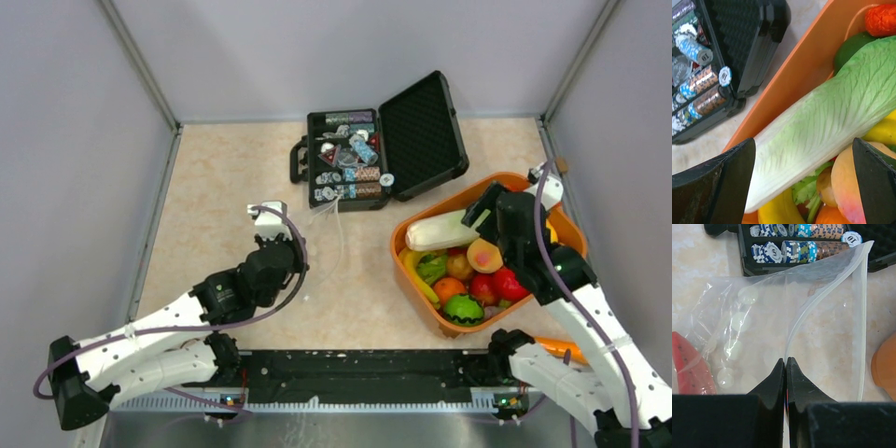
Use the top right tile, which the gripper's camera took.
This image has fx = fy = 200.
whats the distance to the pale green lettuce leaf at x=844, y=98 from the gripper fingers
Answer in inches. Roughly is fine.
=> 3 in
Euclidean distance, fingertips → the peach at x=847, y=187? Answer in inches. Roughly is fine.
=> 3 in
